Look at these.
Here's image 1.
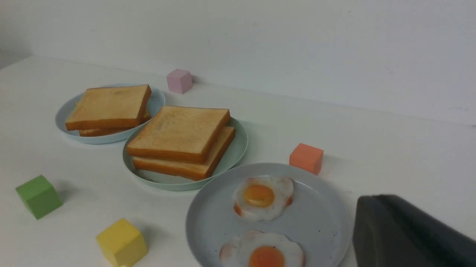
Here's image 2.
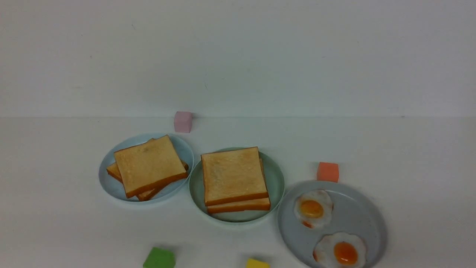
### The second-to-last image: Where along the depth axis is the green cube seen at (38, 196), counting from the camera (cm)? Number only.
41.9

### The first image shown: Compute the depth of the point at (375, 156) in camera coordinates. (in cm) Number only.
50.0

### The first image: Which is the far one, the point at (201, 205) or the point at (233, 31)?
point at (233, 31)

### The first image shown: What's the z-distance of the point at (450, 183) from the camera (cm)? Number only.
44.9

